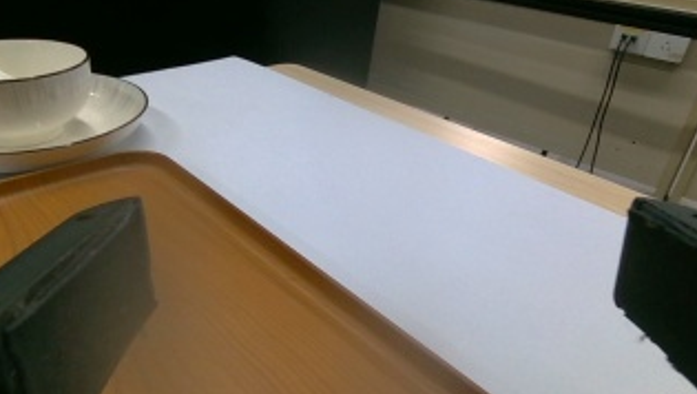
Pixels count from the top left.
Locate a brown wooden tray and estimate the distance from the camera (cm).
[204, 304], 24.9cm
